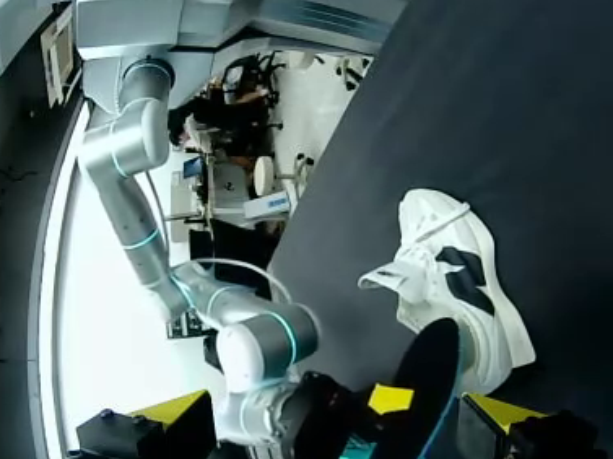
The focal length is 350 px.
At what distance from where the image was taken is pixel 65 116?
11.360 ft

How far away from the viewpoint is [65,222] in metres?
3.380

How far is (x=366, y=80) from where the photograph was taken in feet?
2.114

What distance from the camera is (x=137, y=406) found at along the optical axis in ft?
8.784

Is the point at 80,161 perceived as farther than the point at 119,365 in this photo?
No

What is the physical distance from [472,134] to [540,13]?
0.197 meters

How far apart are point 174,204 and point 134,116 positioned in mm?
3483

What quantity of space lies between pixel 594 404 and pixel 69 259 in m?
4.201

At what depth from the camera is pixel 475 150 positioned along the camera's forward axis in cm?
40.6

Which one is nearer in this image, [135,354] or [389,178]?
[389,178]

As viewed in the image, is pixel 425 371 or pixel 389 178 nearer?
pixel 425 371

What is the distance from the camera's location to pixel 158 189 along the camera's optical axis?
12.963ft

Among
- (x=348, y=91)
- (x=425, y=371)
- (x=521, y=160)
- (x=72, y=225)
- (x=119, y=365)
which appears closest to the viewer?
(x=425, y=371)

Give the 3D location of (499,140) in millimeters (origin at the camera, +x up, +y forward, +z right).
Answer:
(116, 367, 235)

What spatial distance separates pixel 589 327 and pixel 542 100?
25.6cm

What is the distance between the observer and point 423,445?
0.750 feet

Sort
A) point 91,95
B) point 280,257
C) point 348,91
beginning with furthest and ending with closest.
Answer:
point 348,91 > point 280,257 > point 91,95

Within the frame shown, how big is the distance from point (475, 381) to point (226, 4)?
0.757 meters

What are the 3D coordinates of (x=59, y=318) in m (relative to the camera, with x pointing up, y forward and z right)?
(-0.824, 2.834, -2.623)

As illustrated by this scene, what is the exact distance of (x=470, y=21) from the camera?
38.8 centimetres

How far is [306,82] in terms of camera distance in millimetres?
2969

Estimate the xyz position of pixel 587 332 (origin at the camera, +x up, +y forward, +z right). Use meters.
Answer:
(-0.098, 0.252, 0.287)

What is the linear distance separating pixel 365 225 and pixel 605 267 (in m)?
0.463
